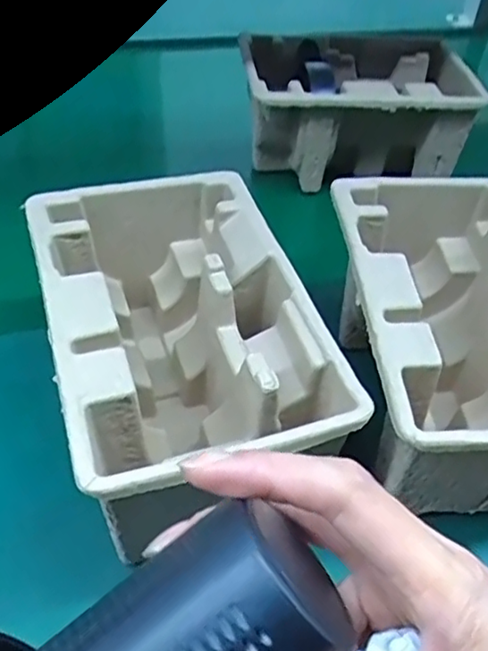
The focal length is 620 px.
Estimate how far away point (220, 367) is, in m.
0.333
